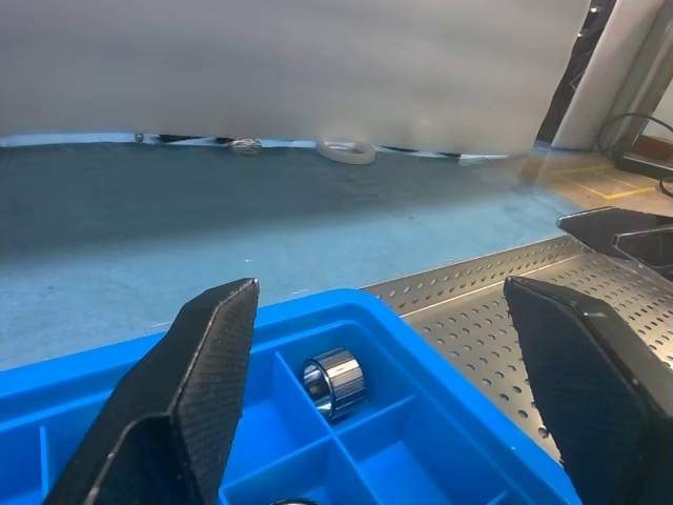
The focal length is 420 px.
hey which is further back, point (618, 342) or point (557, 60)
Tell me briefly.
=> That's point (557, 60).
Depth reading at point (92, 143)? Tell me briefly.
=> Depth: 19.8 in.
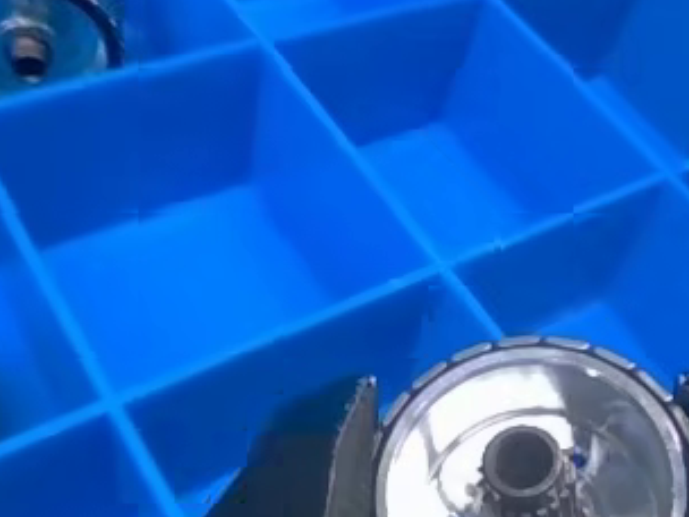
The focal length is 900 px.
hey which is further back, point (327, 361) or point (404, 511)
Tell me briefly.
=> That's point (327, 361).
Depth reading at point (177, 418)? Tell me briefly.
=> Depth: 5.0 in.
